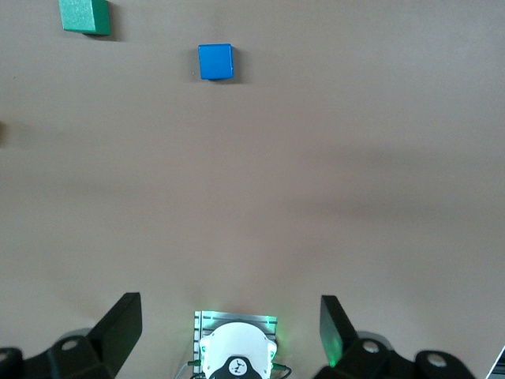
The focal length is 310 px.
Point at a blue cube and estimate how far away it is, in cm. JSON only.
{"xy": [216, 57], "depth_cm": 46.8}
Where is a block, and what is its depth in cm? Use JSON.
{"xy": [83, 16], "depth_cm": 44.2}
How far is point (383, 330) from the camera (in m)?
0.739
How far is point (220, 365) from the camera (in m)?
0.641
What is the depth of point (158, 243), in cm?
64.5
